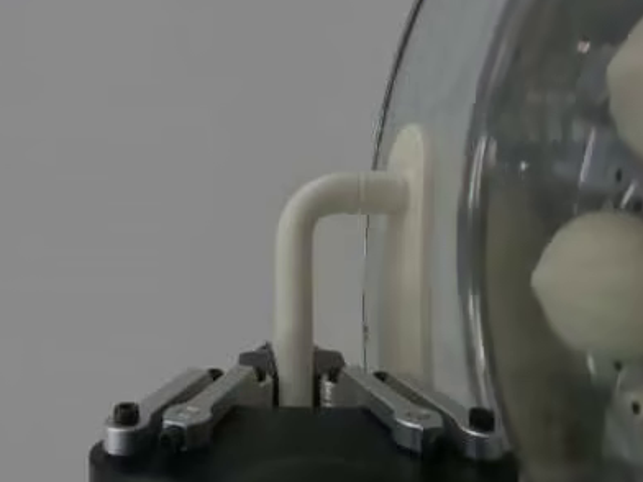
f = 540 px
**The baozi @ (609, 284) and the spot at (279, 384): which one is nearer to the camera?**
spot at (279, 384)

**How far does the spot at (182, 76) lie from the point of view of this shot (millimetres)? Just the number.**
516

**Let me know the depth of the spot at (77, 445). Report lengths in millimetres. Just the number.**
461

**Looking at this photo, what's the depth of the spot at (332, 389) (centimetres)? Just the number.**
20.3

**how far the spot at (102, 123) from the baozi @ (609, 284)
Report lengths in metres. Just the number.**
0.430

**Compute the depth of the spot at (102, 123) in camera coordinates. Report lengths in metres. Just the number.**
0.493

